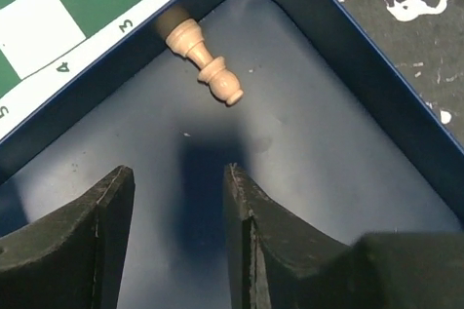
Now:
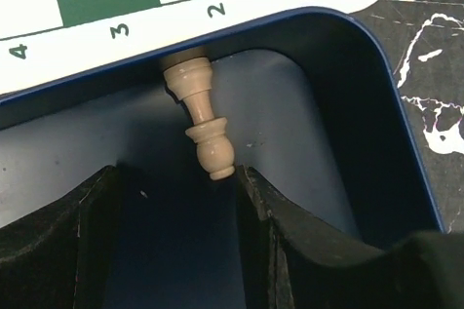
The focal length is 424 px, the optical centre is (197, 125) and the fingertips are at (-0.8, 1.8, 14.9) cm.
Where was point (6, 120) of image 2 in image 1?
[72, 115]
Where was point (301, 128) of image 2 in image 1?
[286, 43]
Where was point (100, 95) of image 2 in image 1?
[129, 74]
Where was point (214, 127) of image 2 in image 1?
[215, 65]
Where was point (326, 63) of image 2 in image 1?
out of view
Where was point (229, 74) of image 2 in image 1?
[215, 24]
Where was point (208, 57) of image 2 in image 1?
[193, 18]
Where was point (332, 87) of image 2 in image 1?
[291, 1]
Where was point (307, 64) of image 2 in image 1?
out of view
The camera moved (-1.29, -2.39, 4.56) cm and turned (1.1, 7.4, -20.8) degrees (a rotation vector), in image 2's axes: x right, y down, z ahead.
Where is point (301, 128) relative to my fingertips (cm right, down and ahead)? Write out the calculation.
In image 1: (286, 43)
Lens distortion: small
Corrected for the turn = (286, 43) rotated by (-1.1, -7.4, 20.8) degrees = (252, 79)
Shift in x = 252 - 301 = -49 px
Pixels from centre = 252 - 197 = 55 px
Depth = (focal length · move right - pixels from centre · move ahead) / shift = (424 · (-1.29) - 55 · 4.56) / (-49) = (-546.96 - 250.8) / (-49) = -797.76 / (-49) = 16.3 cm
Right of the camera = (x - centre x) · depth / focal length = (301 - 197) · 16.3 / 424 = 4.0 cm
Down from the camera = (y - centre y) · depth / focal length = (128 - 125) · 16.3 / 424 = 0.1 cm
Offset = (right, down, depth) - fingertips = (4.0, 0.1, 16.3) - (-0.8, 1.8, 14.9) = (4.8, -1.7, 1.4) cm
Between the fingers? no
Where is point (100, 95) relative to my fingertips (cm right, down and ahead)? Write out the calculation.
In image 1: (129, 74)
Lens distortion: small
Corrected for the turn = (129, 74) rotated by (-1.1, -7.4, 20.8) degrees = (95, 50)
Shift in y = 50 - 95 = -45 px
Pixels from centre = 50 - 125 = -75 px
Depth = (focal length · move down - pixels from centre · move ahead) / shift = (424 · (-2.39) - (-75) · 4.56) / (-45) = (-1013.36 - (-342)) / (-45) = -671.36 / (-45) = 14.9 cm
Right of the camera = (x - centre x) · depth / focal length = (100 - 197) · 14.9 / 424 = -3.4 cm
Down from the camera = (y - centre y) · depth / focal length = (95 - 125) · 14.9 / 424 = -1.1 cm
Offset = (right, down, depth) - fingertips = (-3.4, -1.1, 14.9) - (-0.8, 1.8, 14.9) = (-2.6, -2.9, 0.0) cm
Between the fingers? no
